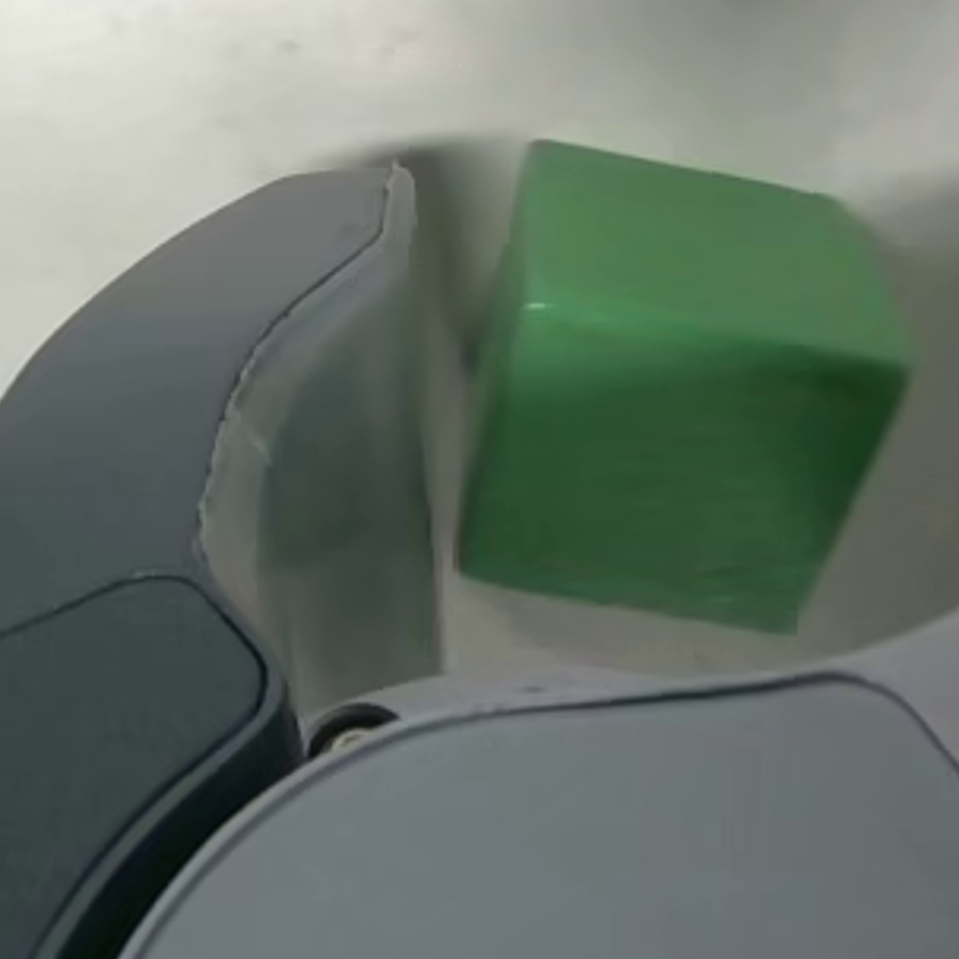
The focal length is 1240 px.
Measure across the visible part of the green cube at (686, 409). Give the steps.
Real size ≈ 5.3 cm
Endpoints: (648, 609), (731, 177)
Size in pixels = sqrt((731 - 648)^2 + (609 - 177)^2) = 440 px
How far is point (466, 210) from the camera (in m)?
0.163
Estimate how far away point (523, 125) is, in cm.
15.6
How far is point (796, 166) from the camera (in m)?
0.155
